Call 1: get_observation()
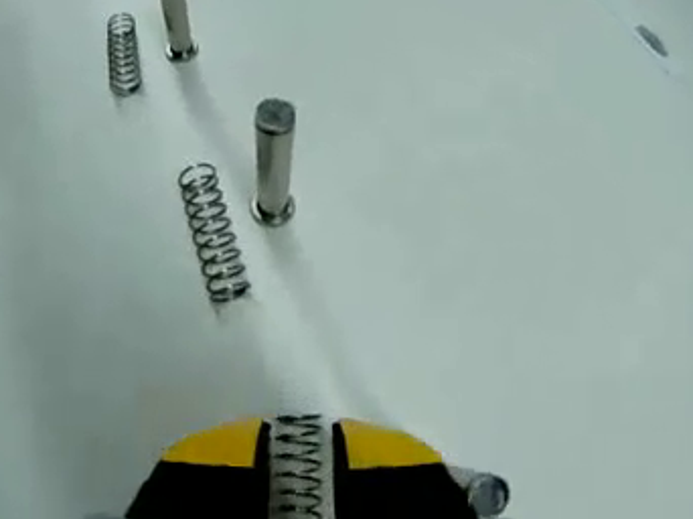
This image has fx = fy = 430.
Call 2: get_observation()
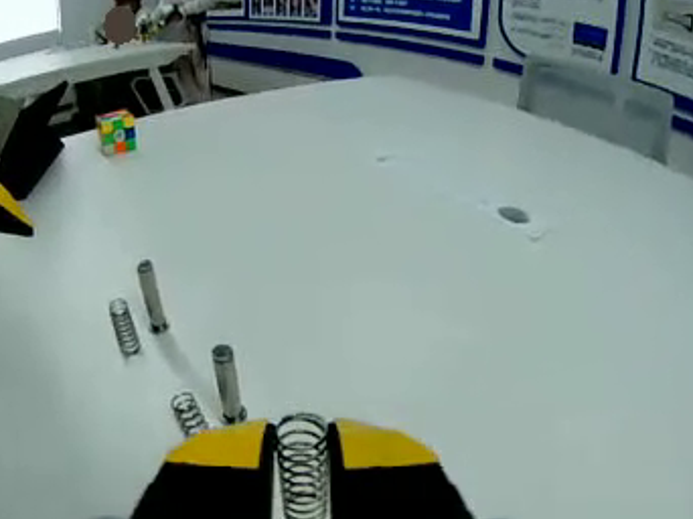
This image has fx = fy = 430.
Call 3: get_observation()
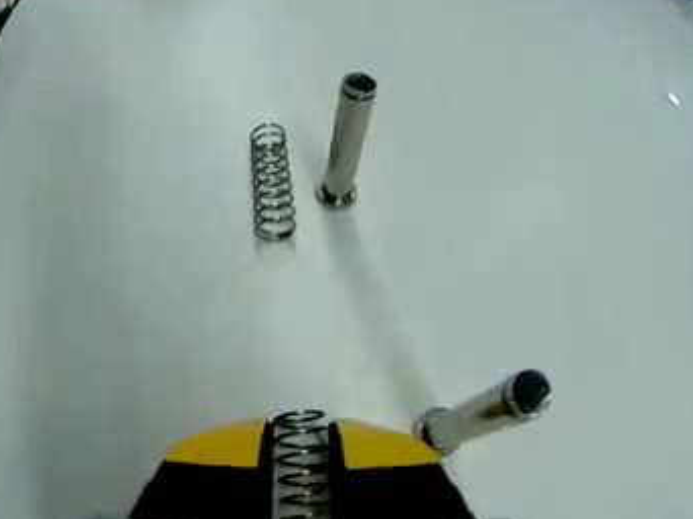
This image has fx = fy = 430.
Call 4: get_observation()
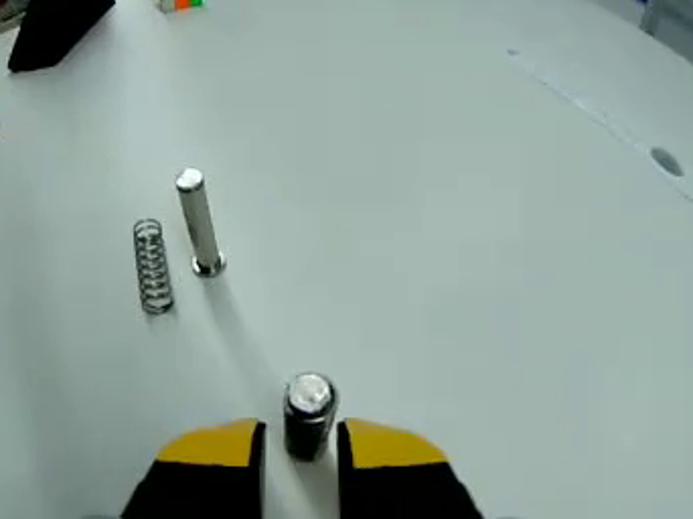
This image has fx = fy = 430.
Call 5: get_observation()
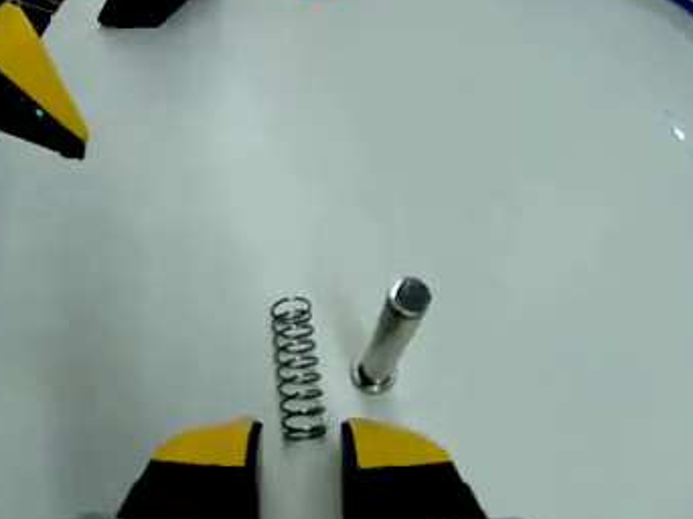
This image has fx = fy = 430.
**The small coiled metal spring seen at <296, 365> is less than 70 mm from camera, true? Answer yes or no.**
no

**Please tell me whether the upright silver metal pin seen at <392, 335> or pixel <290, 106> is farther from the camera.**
It would be pixel <290, 106>.

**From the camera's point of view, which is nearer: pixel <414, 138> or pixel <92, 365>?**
The closer one is pixel <92, 365>.

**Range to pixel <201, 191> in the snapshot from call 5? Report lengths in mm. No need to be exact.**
Estimated at 199 mm.

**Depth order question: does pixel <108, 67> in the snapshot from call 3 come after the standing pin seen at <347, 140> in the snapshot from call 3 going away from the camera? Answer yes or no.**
yes

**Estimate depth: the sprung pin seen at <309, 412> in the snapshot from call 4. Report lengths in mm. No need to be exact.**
108 mm.

